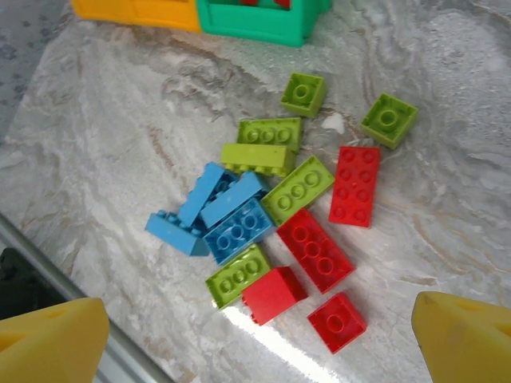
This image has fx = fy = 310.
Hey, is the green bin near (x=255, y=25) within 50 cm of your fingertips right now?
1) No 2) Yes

2) Yes

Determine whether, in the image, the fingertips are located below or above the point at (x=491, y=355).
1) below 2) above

2) above

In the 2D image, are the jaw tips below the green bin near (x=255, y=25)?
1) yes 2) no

1) yes

